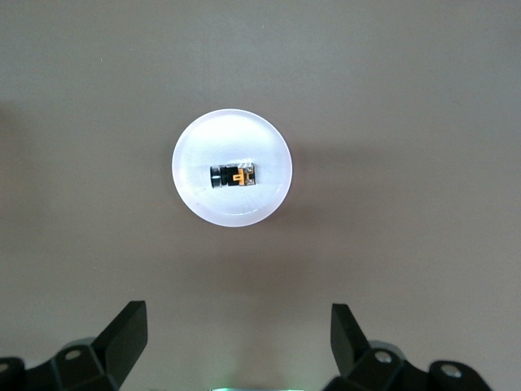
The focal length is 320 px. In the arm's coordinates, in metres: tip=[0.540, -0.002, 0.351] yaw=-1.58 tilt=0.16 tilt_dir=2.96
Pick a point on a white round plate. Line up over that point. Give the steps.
White round plate: at (226, 136)
Spot straight below the gripper: (259, 175)
Error right in the image ≈ -0.050 m
Error up in the image ≈ 0.062 m
Image right, in the arm's axes = (cos(yaw), sin(yaw)) = (cos(-1.58), sin(-1.58)) = (-0.009, -1.000)
Image up, in the arm's axes = (-sin(yaw), cos(yaw)) = (1.000, -0.009)
Move = error right × image right + error up × image up = -0.050 × (-0.009, -1.000) + 0.062 × (1.000, -0.009) = (0.062, 0.049) m
Target = tip + move = (0.540, -0.002) + (0.062, 0.049) = (0.602, 0.047) m
Length of the move = √(0.062² + 0.049²) = 0.079 m
Lined up before moving (within 0.02 m)? 0.079 ≥ 0.02, so no
